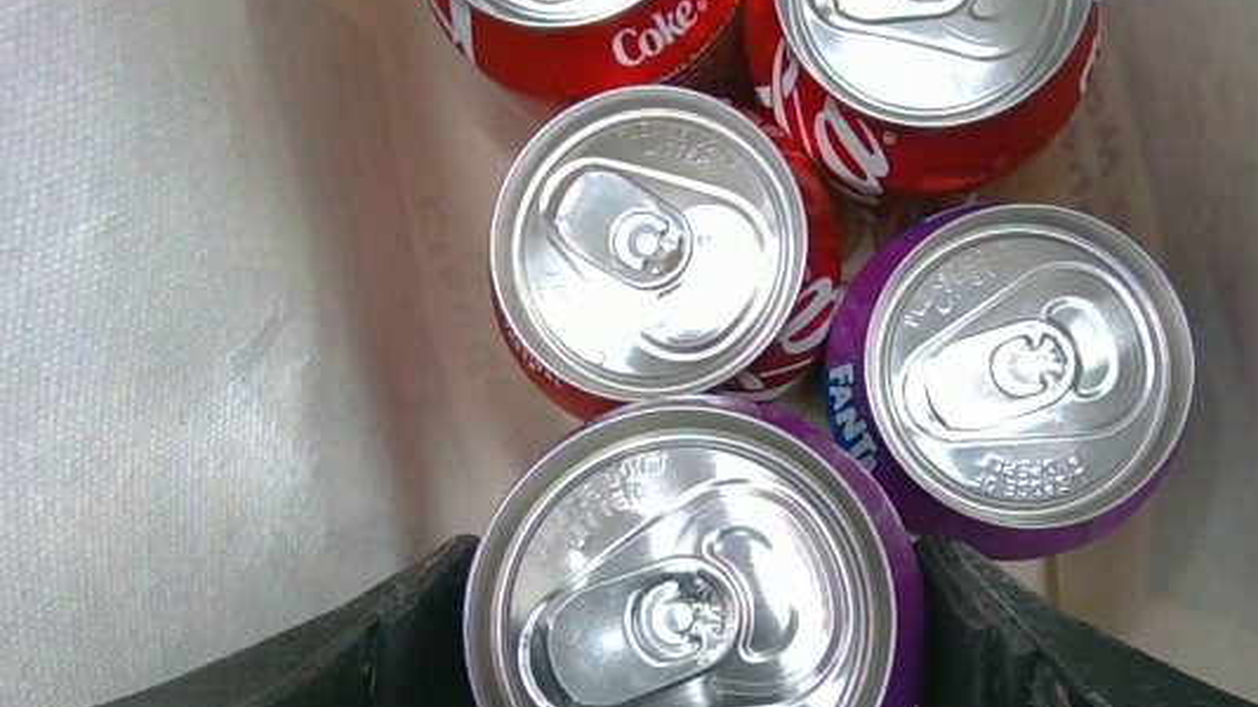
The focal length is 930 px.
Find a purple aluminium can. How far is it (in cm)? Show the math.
Location: (693, 595)
Opposite edges: (465, 632), (922, 632)
Apparent size = 922 - 465 = 457 px
Physical size ≈ 5.8 cm
Depth = focal length · physical size / apparent size = 930 · 5.8 / 457 = 11.8 cm
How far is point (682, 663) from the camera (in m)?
0.116
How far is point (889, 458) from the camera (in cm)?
15.3
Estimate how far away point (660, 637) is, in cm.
11.6
